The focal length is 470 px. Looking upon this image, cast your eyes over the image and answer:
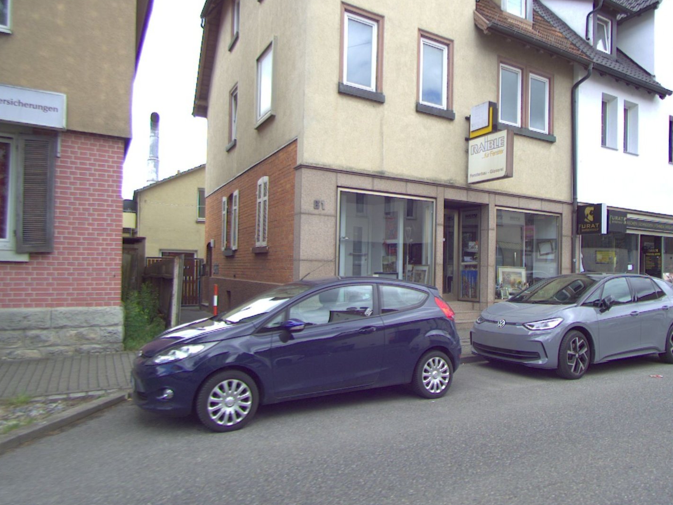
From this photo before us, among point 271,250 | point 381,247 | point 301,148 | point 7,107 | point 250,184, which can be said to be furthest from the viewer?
point 250,184

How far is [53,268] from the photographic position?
24.8ft

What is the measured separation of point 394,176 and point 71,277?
251 inches

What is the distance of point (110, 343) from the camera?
7.87 m

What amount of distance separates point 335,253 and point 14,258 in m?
5.37

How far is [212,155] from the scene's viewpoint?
17.0 metres

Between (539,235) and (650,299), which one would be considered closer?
(650,299)

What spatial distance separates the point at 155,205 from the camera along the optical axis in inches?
939

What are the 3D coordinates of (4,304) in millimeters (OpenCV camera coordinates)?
(-4907, 745, 7319)

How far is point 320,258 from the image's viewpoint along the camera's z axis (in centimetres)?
955

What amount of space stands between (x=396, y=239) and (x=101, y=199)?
620cm

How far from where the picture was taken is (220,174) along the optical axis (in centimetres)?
1555

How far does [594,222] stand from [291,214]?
841cm

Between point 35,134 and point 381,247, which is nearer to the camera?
point 35,134

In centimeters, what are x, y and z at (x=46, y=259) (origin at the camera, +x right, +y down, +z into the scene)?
(-444, 11, 754)

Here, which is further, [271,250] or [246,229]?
[246,229]

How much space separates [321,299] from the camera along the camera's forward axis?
20.5ft

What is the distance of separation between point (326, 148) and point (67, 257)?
4942mm

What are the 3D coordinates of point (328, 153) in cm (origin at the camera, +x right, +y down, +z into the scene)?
(-13, -196, 965)

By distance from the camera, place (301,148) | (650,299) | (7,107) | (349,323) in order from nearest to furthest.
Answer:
1. (349,323)
2. (7,107)
3. (650,299)
4. (301,148)

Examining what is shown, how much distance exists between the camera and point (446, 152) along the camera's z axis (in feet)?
36.1

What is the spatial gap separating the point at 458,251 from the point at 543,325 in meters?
5.66

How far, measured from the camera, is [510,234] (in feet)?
43.9
